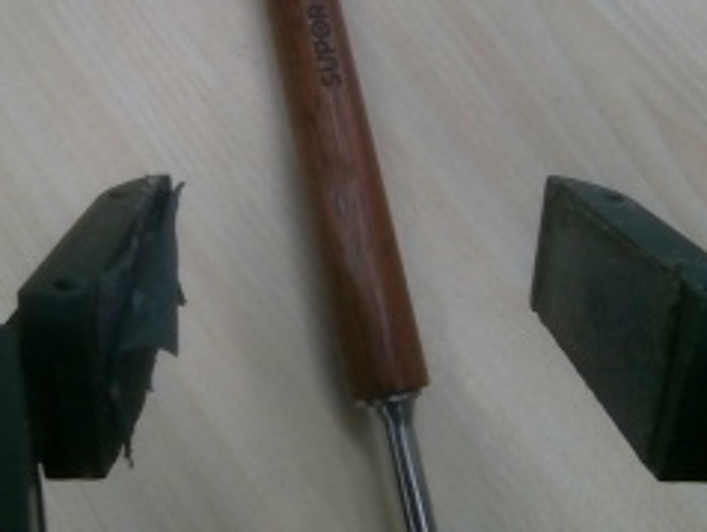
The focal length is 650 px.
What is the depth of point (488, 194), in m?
0.160
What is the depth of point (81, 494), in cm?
13.4
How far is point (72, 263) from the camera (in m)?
0.072
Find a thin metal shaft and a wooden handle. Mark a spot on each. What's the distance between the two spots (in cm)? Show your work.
Thin metal shaft: at (396, 408), depth ≈ 12.7 cm
Wooden handle: at (381, 352), depth ≈ 12.7 cm
Offset across the image ≈ 1.1 cm
Depth offset = 12.7 - 12.7 = 0.0 cm
Total distance = √(offset across the image² + depth offset²) = √(1.1² + 0.0²) = 1.1 cm
